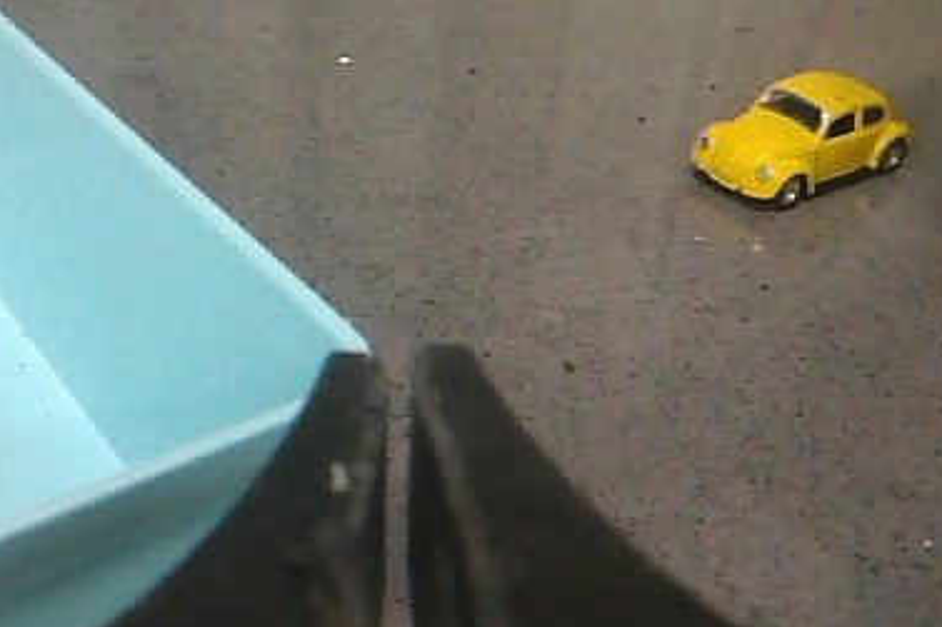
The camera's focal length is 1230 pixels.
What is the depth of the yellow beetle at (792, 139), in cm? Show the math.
Real size ≈ 9.0 cm
Endpoints: (705, 171), (891, 105)
Size in pixels = √((891 - 705)² + (171 - 105)²) = 197 px
Depth = focal length × real size / size in pixels = 1230 × 9.0 / 197 = 56.2 cm
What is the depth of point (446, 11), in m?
0.691
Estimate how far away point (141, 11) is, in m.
0.656
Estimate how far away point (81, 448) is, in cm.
34.8
